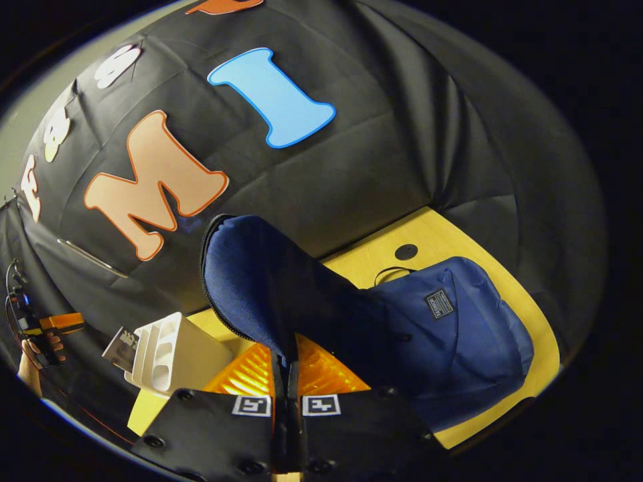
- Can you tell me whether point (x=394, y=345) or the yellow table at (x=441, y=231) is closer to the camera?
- point (x=394, y=345)
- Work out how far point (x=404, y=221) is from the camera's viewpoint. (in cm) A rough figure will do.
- 55 cm from the camera.
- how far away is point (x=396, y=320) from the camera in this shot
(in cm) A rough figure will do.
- Looks like 29 cm.
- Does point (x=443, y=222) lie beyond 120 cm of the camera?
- no
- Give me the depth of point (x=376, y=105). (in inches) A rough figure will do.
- Roughly 15 in.
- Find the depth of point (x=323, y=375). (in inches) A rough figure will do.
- 3 in or so.
